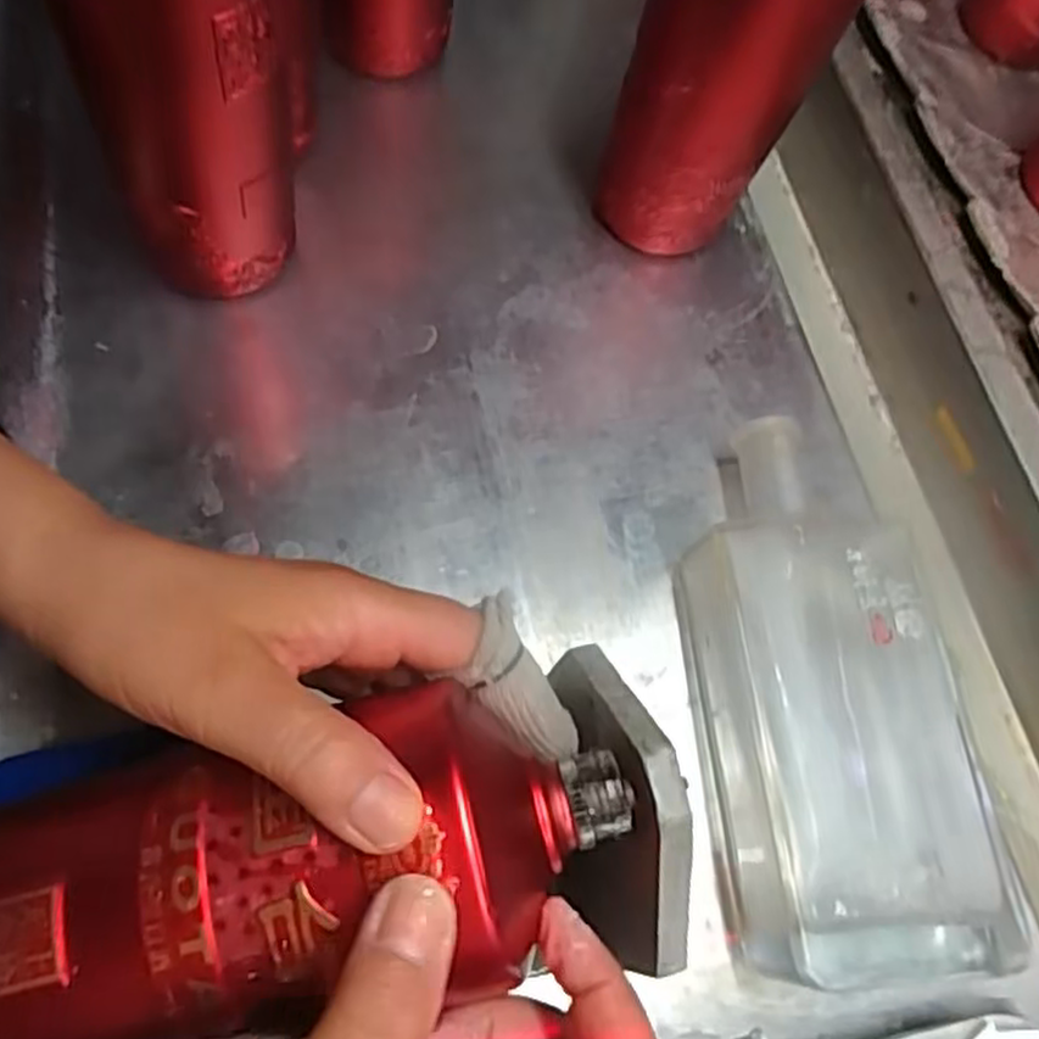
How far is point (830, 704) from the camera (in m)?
0.322
